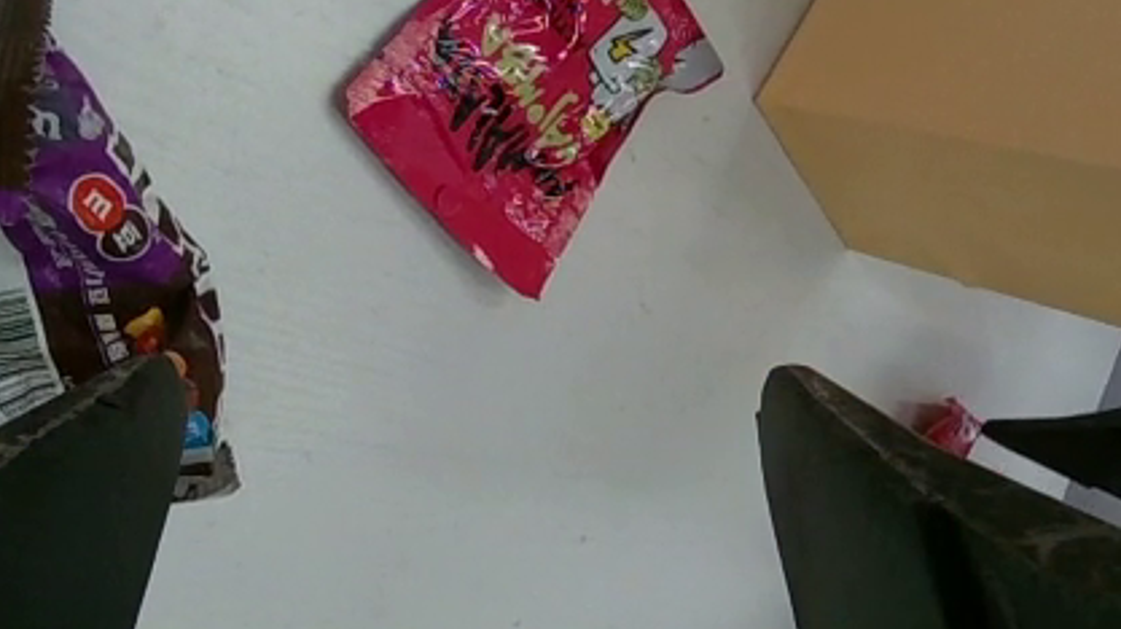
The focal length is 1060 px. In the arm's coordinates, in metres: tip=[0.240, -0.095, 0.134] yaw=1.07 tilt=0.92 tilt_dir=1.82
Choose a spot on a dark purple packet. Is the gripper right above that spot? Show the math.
Dark purple packet: pixel (55, 229)
Where the gripper would land: (173, 250)
Offset right in the picture ~ -0.022 m
Offset up in the picture ~ 0.009 m
Picture right, in the arm's axes = (cos(yaw), sin(yaw)) = (cos(1.07), sin(1.07)) = (0.480, 0.877)
Picture up, in the arm's axes = (-sin(yaw), cos(yaw)) = (-0.877, 0.480)
Move = offset right * picture right + offset up * picture up = -0.022 * (0.480, 0.877) + 0.009 * (-0.877, 0.480) = (-0.018, -0.015) m
Goal = tip + move = (0.240, -0.095) + (-0.018, -0.015) = (0.222, -0.110) m
Length of the move = sqrt((-0.018)**2 + (-0.015)**2) = 0.023 m
Lined up (within 0.02 m)? 0.023 >= 0.02, so no
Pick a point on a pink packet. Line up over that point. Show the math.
Pink packet: pixel (530, 63)
Where the gripper would land: (173, 250)
Offset right in the picture ~ 0.114 m
Offset up in the picture ~ 0.026 m
Picture right, in the arm's axes = (cos(yaw), sin(yaw)) = (cos(1.07), sin(1.07)) = (0.480, 0.877)
Picture up, in the arm's axes = (-sin(yaw), cos(yaw)) = (-0.877, 0.480)
Move = offset right * picture right + offset up * picture up = 0.114 * (0.480, 0.877) + 0.026 * (-0.877, 0.480) = (0.032, 0.112) m
Goal = tip + move = (0.240, -0.095) + (0.032, 0.112) = (0.272, 0.017) m
Length of the move = sqrt(0.032**2 + 0.112**2) = 0.116 m
Lined up before moving (within 0.02 m)? 0.116 >= 0.02, so no
